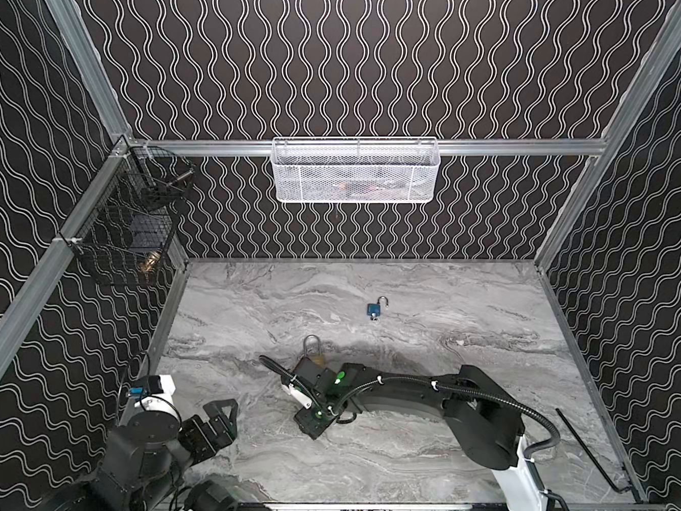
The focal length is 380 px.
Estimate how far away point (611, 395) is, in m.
0.940
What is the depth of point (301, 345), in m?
1.028
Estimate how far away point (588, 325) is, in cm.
103.1
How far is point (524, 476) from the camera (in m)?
0.573
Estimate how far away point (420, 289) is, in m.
1.161
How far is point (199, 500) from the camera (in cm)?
66.3
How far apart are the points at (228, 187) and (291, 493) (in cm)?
80.7
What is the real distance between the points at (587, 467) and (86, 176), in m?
1.270
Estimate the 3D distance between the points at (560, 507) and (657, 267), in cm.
88.7
